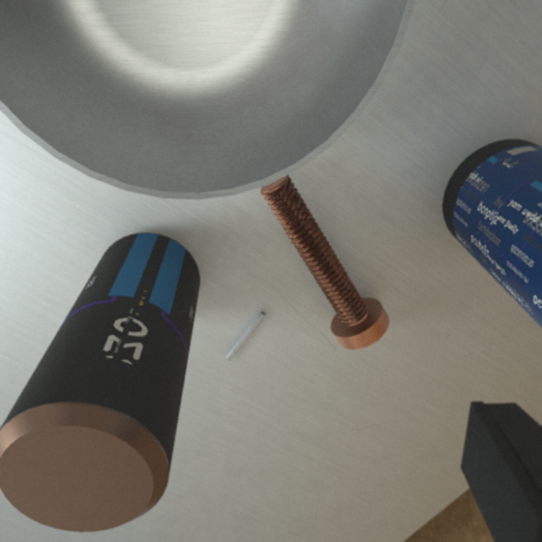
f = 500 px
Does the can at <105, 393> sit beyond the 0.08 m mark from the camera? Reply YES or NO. YES
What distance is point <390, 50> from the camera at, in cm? 19.1 cm
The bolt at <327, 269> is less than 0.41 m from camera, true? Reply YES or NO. YES
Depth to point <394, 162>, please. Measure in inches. 9.7 in
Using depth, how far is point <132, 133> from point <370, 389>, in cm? 20.4 cm
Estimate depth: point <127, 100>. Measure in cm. 21.9 cm
